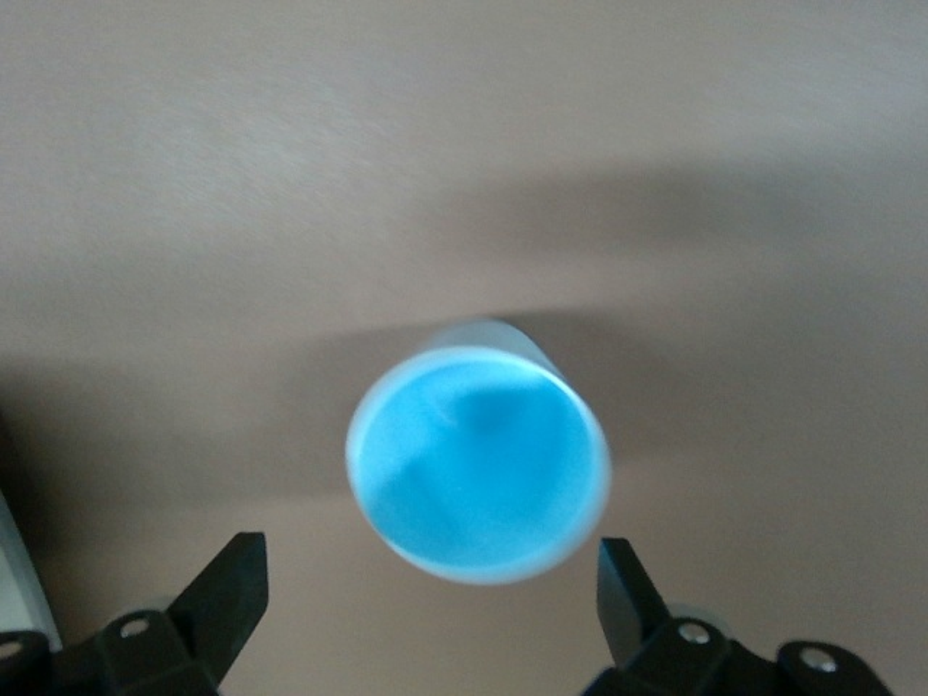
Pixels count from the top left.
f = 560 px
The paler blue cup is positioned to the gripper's right.
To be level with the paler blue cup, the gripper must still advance 78 millimetres.
